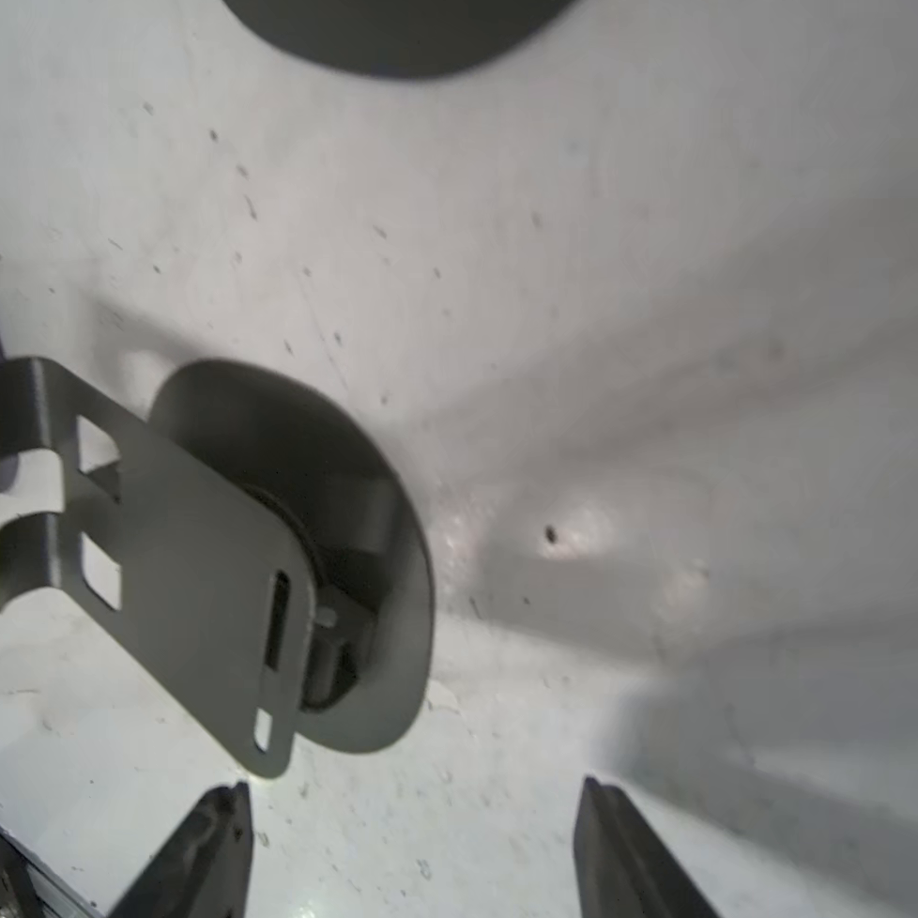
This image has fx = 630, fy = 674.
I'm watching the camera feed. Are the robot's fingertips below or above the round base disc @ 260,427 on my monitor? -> below
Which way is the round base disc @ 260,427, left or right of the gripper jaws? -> left
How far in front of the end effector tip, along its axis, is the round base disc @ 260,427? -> ~2.0 inches
